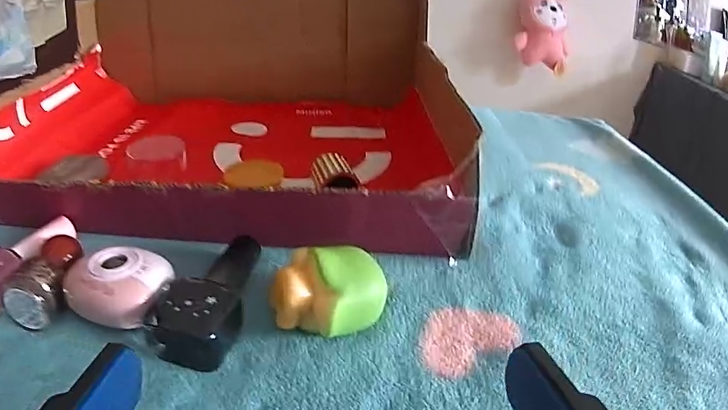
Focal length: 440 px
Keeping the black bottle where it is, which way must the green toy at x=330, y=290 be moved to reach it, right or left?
left

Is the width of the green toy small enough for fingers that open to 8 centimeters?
yes

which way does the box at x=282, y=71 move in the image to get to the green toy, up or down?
down

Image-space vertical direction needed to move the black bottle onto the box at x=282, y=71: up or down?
up

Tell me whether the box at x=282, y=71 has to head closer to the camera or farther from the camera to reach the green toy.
closer

